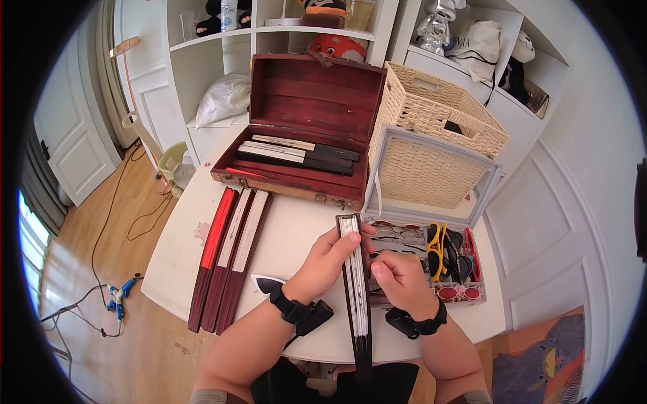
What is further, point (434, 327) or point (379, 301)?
point (379, 301)

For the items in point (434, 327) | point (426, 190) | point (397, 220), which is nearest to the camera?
point (434, 327)

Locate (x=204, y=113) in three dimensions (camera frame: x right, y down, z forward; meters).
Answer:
(-0.505, -0.370, 0.614)

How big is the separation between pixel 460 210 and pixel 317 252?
498mm

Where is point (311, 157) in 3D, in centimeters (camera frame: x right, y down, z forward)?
(-6.7, -14.3, 55.1)

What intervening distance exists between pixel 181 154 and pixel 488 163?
5.559 ft

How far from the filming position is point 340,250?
0.26 m

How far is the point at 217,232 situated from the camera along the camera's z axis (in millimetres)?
380

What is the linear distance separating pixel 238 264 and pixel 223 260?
0.03 metres

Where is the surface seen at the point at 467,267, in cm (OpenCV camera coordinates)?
(29.8, 13.1, 38.7)

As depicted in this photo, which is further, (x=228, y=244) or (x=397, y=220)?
(x=397, y=220)

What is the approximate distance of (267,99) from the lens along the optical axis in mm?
589

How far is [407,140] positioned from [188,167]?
1413mm

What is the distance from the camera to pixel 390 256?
0.902ft

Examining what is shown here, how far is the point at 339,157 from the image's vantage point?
0.58m

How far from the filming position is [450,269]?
1.363ft

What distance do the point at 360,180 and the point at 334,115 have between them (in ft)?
0.76

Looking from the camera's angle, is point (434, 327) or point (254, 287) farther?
point (254, 287)

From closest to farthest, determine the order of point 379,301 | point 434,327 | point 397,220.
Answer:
point 434,327 < point 379,301 < point 397,220

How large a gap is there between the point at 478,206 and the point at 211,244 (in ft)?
2.10

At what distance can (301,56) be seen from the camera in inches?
16.84

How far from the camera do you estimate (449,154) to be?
0.40 meters

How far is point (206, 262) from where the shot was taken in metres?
0.34
